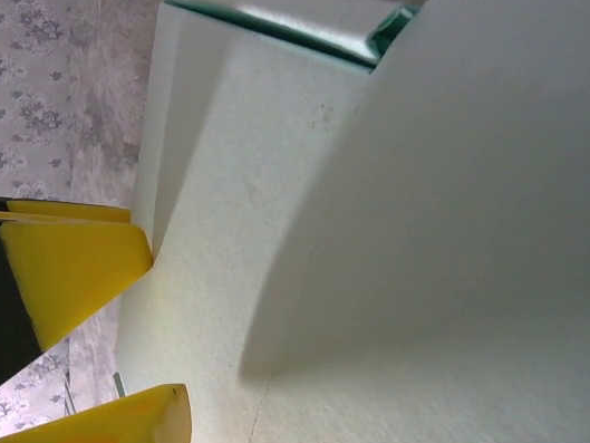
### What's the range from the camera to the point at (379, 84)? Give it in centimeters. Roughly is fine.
7 cm.

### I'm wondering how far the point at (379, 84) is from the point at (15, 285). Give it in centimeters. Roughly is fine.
10 cm.

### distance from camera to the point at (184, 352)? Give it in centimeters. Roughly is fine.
12 cm.

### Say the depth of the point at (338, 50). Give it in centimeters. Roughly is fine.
7 cm.

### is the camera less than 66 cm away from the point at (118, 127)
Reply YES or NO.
YES.

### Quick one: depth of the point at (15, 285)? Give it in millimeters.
108 mm.

